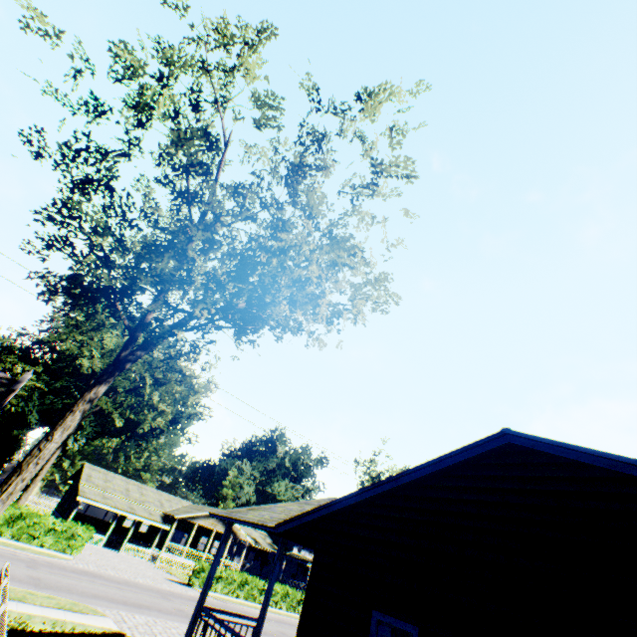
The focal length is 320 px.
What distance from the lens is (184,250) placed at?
11266 millimetres

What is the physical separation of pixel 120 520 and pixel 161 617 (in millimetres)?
27379

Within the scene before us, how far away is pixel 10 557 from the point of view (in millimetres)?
17688

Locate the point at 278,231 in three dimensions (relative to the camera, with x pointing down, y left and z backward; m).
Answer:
(-3.43, 1.59, -12.55)

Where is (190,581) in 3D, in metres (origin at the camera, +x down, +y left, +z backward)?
(22.64, 11.00, -27.39)

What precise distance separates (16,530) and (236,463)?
53.8 meters

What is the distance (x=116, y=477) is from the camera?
4156 centimetres

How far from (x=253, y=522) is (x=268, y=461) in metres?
73.8

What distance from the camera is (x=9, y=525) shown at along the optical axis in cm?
2189

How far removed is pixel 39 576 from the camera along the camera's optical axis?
52.8ft

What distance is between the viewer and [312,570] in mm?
7820

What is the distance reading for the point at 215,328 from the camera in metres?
19.3

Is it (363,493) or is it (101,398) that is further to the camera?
(101,398)

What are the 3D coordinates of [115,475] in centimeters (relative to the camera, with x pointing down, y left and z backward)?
(2066, 2669, -4197)

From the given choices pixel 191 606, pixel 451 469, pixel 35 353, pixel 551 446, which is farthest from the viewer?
pixel 35 353

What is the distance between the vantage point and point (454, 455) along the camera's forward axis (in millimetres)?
6336

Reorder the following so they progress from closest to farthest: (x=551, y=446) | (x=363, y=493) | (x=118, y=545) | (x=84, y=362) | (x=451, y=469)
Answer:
(x=551, y=446), (x=451, y=469), (x=363, y=493), (x=84, y=362), (x=118, y=545)

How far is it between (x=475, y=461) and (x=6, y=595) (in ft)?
40.4

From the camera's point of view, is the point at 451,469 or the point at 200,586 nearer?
the point at 451,469

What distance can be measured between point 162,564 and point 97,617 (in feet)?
89.4

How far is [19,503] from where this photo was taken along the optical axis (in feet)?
75.7

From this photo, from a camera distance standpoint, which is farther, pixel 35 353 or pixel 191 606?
pixel 35 353

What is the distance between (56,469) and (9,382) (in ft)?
199
